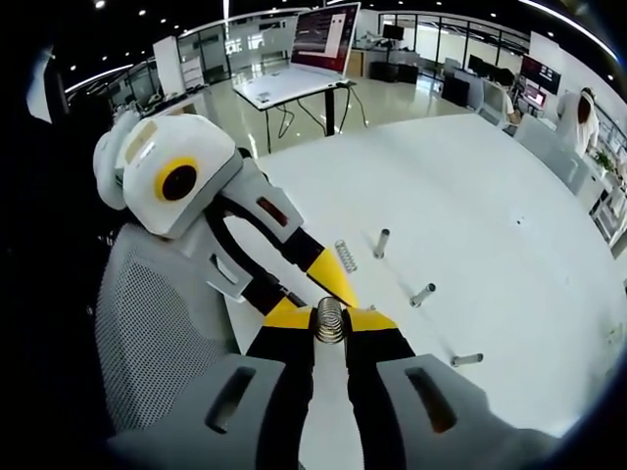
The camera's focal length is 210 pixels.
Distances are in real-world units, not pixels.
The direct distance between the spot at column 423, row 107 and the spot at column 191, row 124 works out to 3.52 meters.
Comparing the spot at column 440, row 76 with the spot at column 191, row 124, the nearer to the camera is the spot at column 191, row 124.
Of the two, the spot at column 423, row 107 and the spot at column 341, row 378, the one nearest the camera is the spot at column 341, row 378.
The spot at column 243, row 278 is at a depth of 0.13 meters.
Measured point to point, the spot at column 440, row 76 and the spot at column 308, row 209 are 4.83 meters apart.
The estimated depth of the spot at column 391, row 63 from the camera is 3.21 meters.
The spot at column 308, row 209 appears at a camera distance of 0.40 meters.
